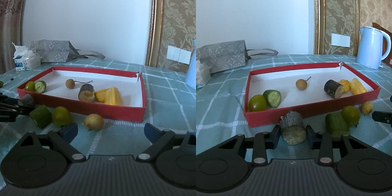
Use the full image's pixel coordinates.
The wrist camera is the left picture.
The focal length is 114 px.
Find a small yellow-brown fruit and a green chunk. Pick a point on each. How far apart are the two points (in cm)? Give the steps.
Small yellow-brown fruit: pixel (94, 122), depth: about 17.2 cm
Green chunk: pixel (41, 116), depth: about 16.2 cm
Difference across the image: about 9.1 cm
Depth difference = 17.2 - 16.2 = 1.0 cm
Straight-line distance = sqrt(difference across the image^2 + depth difference^2) = sqrt(9.1^2 + 1.0^2) = 9.2 cm
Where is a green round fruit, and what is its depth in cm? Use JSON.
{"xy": [61, 116], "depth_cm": 17.0}
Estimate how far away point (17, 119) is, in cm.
17.5
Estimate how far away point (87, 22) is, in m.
0.69
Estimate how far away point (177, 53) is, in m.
0.59
